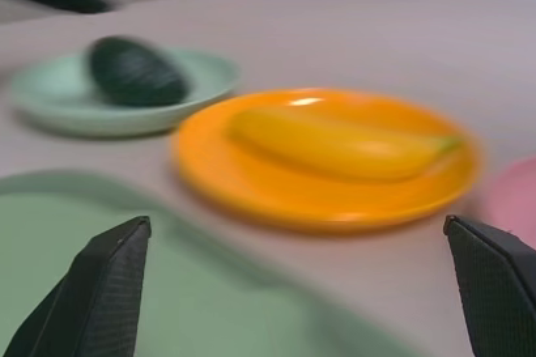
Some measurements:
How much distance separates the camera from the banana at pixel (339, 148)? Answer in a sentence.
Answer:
Along the camera's viewing axis, the banana at pixel (339, 148) is 32.0 centimetres out.
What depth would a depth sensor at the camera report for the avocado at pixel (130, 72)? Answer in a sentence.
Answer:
From where the picture was taken, the avocado at pixel (130, 72) is about 39.1 centimetres away.
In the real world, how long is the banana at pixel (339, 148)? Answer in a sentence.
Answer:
Tip to tip, the banana at pixel (339, 148) measures about 13.8 centimetres.
